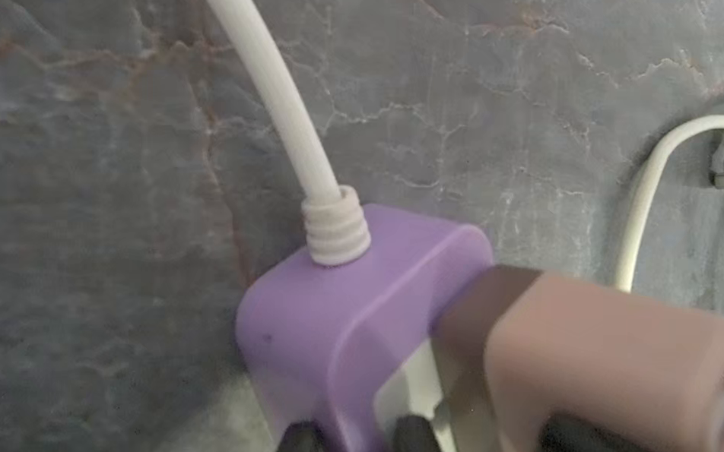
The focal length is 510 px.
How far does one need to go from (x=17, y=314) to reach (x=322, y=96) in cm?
7.1

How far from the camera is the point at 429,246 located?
10.2cm

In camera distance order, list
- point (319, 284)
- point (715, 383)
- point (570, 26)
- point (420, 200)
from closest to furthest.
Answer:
point (715, 383) < point (319, 284) < point (420, 200) < point (570, 26)

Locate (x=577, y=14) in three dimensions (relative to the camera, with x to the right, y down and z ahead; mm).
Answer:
(82, -76, 191)

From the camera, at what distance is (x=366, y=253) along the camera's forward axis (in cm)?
10.5

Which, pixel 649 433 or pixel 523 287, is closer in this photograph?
pixel 649 433

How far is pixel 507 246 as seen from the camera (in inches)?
6.95

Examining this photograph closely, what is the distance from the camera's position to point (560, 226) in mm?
199

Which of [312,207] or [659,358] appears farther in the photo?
[312,207]

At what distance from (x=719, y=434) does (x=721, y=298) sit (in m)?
0.34

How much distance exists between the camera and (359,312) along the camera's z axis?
3.58 inches

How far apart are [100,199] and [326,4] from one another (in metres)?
0.06

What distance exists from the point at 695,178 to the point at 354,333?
0.954 ft

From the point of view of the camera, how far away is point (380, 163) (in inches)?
5.20

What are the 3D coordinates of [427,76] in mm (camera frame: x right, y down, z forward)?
(18, -39, 139)

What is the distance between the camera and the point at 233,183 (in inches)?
4.11

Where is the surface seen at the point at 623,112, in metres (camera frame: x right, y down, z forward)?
(0.116, -0.048, 0.227)

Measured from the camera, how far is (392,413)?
98 mm

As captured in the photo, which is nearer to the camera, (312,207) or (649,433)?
(649,433)

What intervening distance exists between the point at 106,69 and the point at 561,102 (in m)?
0.16

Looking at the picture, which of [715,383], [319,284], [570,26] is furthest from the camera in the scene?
[570,26]

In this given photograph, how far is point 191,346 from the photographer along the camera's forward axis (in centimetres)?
10.4

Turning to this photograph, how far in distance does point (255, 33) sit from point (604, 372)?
0.08 m
